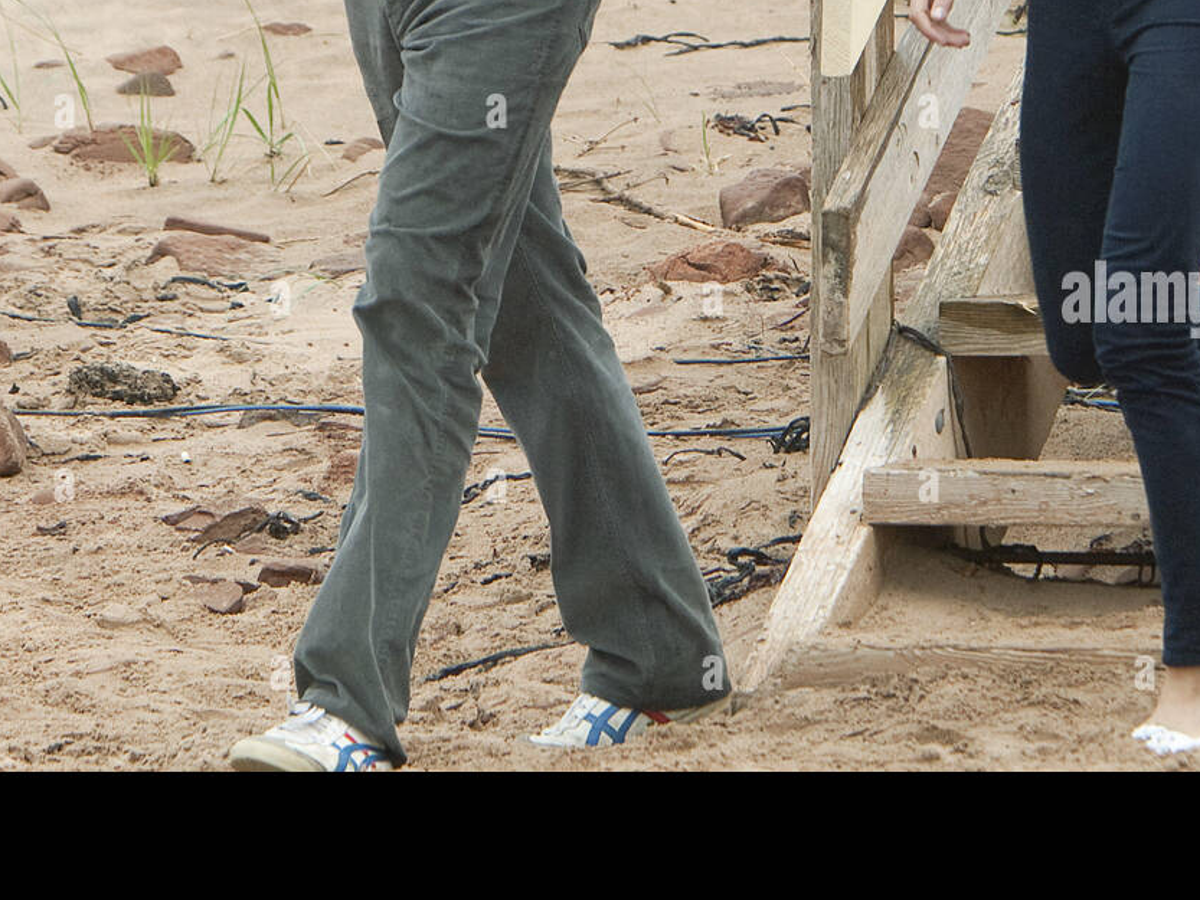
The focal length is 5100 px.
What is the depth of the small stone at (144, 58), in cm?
1657.8
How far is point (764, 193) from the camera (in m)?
13.16
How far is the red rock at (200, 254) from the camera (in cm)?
1286.7
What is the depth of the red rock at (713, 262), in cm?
1225.0
